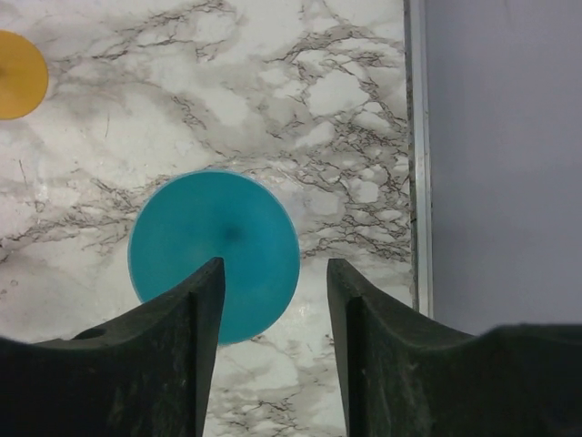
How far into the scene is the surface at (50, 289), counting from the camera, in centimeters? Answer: That's 32.1 cm.
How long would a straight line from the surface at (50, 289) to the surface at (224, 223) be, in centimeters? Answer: My estimate is 23.9 cm.
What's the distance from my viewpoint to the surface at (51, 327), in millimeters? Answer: Around 323 mm.
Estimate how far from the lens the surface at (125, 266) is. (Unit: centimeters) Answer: I'd say 32.7 cm.
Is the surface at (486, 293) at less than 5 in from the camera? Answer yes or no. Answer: No.
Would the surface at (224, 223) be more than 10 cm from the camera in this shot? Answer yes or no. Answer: Yes.
